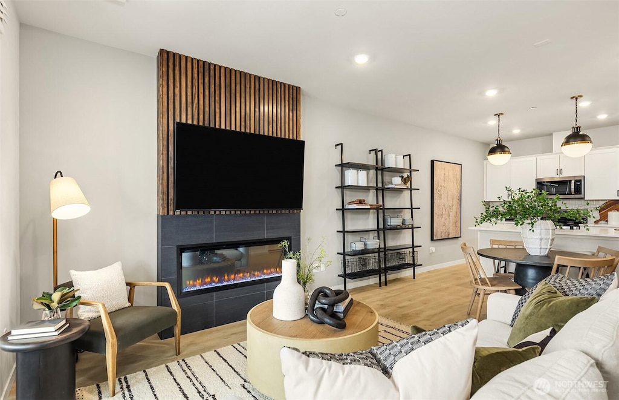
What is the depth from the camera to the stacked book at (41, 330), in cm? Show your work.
Edge pixels: (10, 332), (68, 326)
True size across the line of sight ≈ 34.3 cm
Apparent size = √((68 - 10)² + (332 - 326)²) = 58 px
Focal length ≈ 330 px
Depth = focal length · true size / apparent size = 330 · 34.3 / 58 = 195.2 cm
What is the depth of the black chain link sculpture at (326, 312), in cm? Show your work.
Edge pixels: (306, 313), (345, 322)
True size across the line of sight ≈ 26.1 cm
Apparent size = √((345 - 306)² + (322 - 313)²) = 40 px
Depth = focal length · true size / apparent size = 330 · 26.1 / 40 = 215.3 cm
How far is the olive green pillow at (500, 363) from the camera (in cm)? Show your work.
Edge pixels: (470, 391), (540, 348)
True size across the line of sight ≈ 26.6 cm
Apparent size = √((540 - 470)² + (391 - 348)²) = 82 px
Depth = focal length · true size / apparent size = 330 · 26.6 / 82 = 107.0 cm
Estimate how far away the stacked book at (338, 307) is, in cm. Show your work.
Edge pixels: (315, 308), (352, 301)
True size across the line of sight ≈ 26.0 cm
Apparent size = √((352 - 315)² + (308 - 301)²) = 38 px
Depth = focal length · true size / apparent size = 330 · 26.0 / 38 = 225.8 cm
